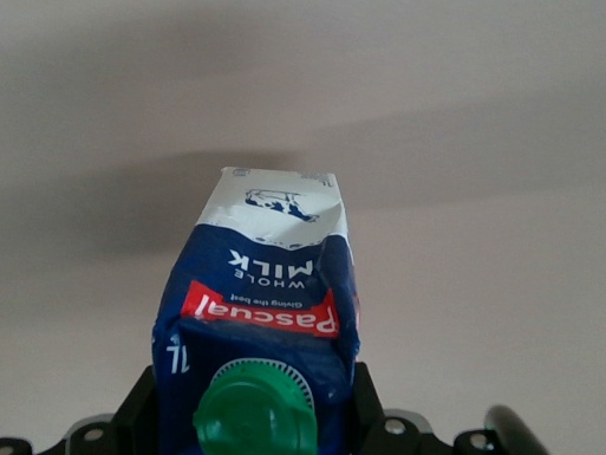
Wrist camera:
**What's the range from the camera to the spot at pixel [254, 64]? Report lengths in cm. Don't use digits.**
Thirty-five centimetres.

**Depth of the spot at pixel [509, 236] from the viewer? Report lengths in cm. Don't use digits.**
Forty-four centimetres.

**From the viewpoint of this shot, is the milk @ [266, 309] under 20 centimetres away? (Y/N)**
Y.

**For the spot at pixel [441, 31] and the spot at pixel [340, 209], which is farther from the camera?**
The spot at pixel [441, 31].

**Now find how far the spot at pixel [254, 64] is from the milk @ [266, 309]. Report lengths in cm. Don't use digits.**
Twenty-four centimetres.

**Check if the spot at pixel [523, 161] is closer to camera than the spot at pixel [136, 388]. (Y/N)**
N.

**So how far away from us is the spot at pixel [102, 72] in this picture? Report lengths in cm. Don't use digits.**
Thirty-four centimetres.

